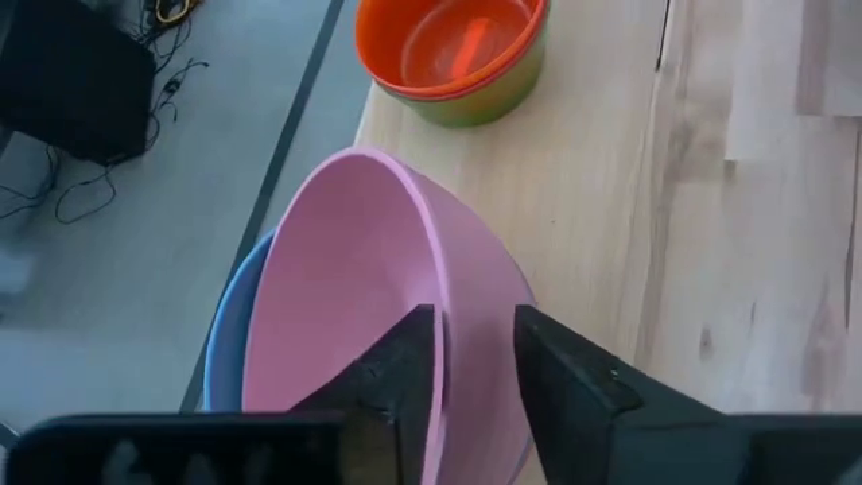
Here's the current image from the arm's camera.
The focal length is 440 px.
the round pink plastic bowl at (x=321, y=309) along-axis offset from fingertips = 10.2 cm
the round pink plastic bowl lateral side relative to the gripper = Left
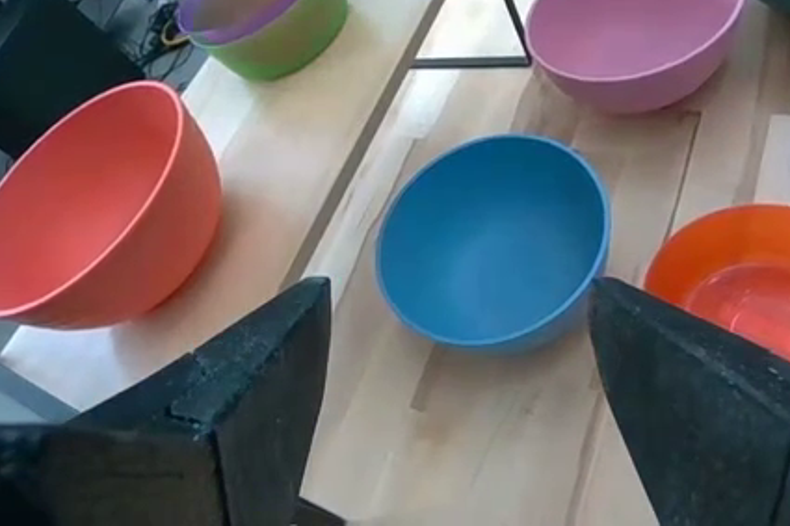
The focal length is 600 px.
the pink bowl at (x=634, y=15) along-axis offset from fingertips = 40.6 cm
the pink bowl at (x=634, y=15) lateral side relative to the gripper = Right
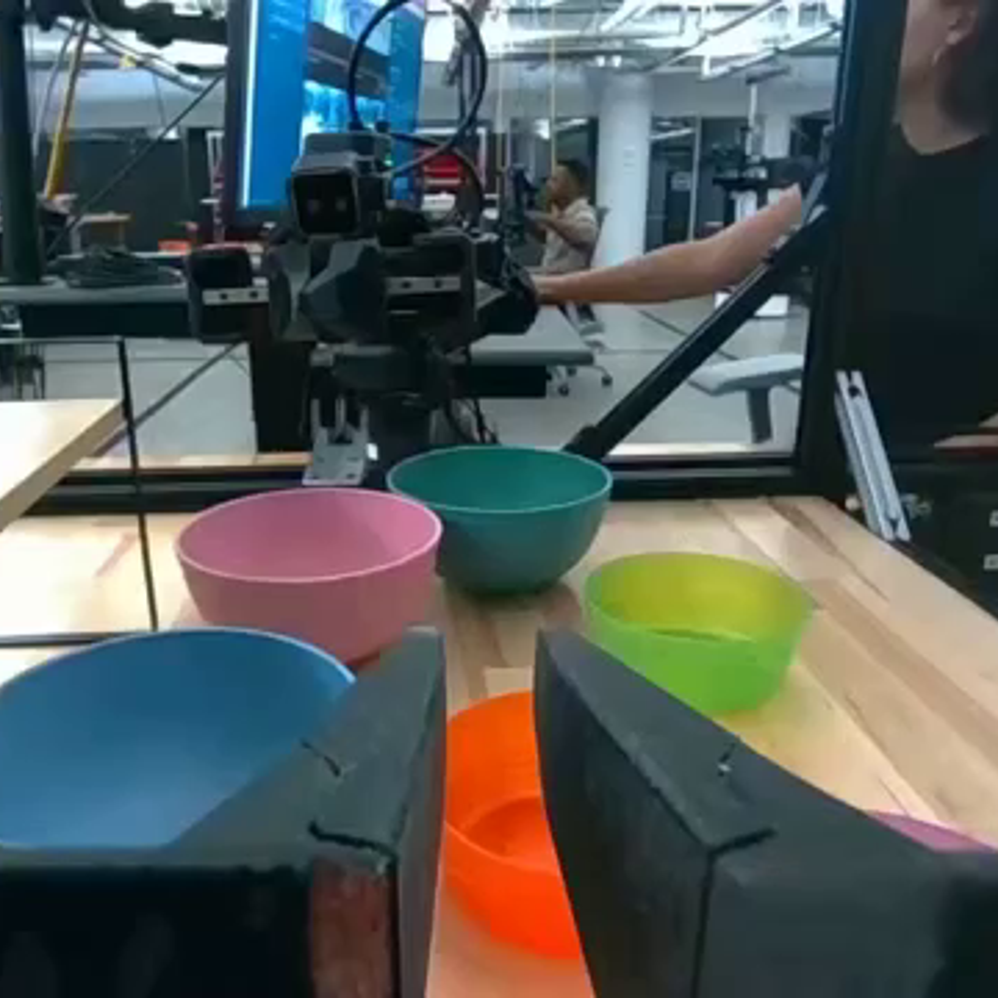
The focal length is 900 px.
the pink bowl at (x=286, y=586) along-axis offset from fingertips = 30.6 cm
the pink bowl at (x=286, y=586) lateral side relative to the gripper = Left
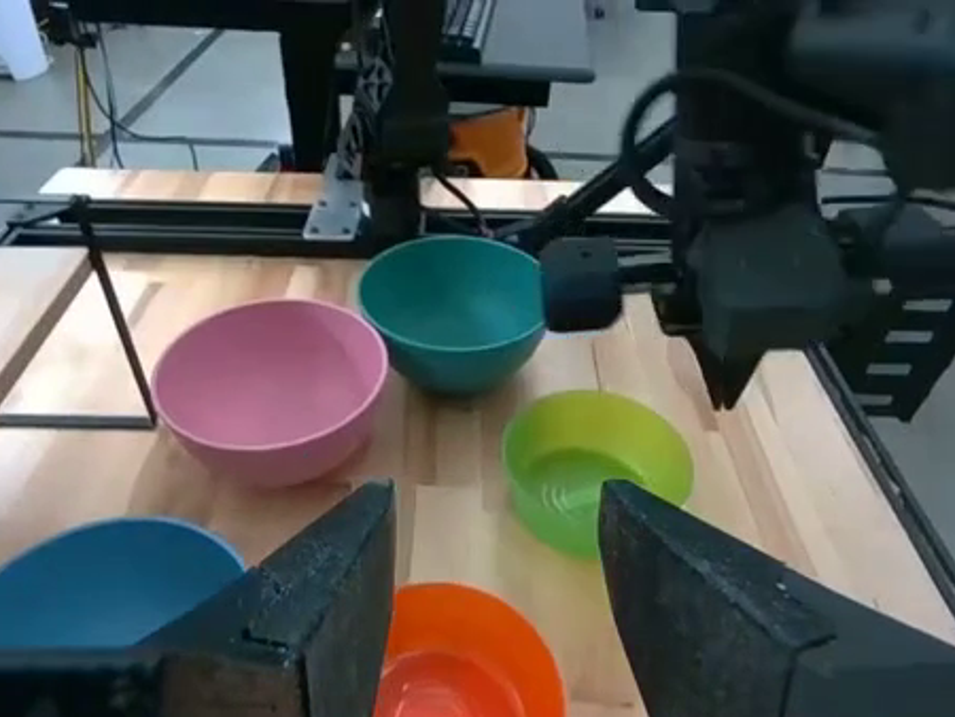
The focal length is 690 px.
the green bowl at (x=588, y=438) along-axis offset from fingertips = 34.9 cm
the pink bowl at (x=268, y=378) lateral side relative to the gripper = Left
